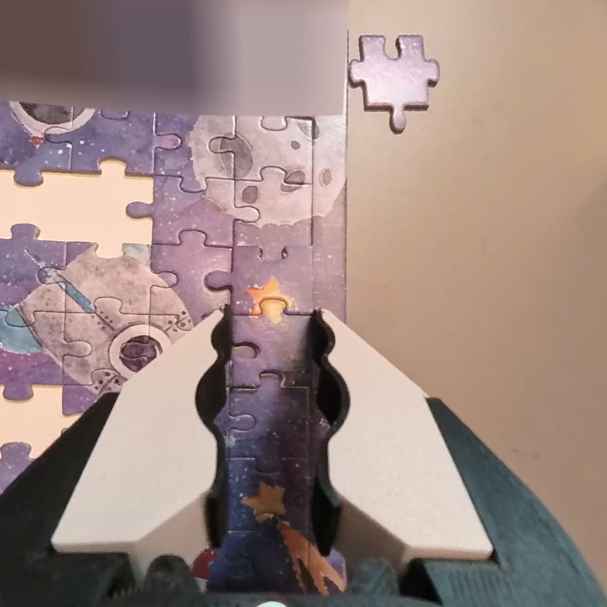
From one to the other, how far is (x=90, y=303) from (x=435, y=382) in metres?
0.14

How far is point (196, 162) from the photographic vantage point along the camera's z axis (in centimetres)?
16.3

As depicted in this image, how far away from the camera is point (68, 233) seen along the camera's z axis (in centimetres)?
15.1

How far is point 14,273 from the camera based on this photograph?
14.5 centimetres

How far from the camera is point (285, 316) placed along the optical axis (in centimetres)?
15.9

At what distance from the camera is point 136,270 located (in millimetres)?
152

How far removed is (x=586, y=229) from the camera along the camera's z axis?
0.610 ft

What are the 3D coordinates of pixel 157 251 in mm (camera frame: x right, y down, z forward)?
(-57, -19, 155)

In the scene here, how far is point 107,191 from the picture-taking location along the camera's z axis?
0.16 meters

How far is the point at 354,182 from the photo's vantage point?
17.3 centimetres

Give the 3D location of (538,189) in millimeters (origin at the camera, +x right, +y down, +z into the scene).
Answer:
(98, -46, 185)

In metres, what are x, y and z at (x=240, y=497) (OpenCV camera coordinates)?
(-0.024, 0.074, 0.145)

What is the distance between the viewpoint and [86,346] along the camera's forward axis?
145 mm
